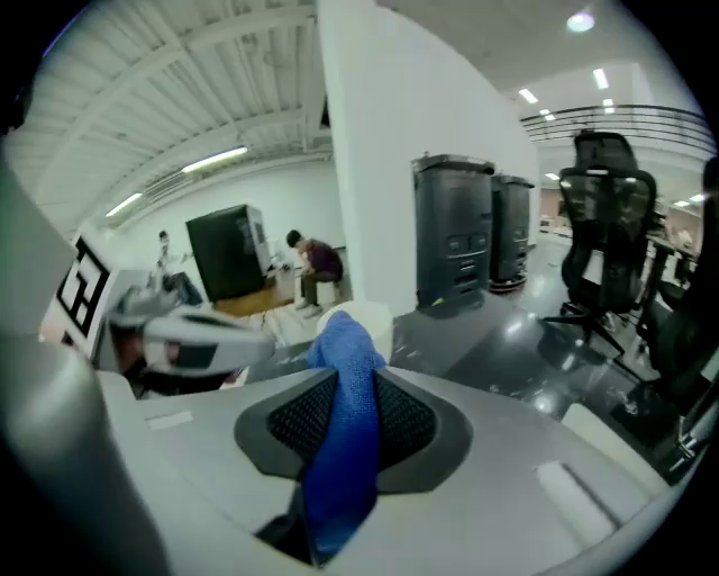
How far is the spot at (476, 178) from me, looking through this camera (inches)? 29.8 in
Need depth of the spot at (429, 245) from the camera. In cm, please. 89.5 cm
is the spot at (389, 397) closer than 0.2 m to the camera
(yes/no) yes
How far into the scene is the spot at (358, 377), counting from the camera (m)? 0.097 m
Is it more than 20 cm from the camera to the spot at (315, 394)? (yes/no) no
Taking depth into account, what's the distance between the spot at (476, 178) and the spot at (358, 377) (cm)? 115.7 cm
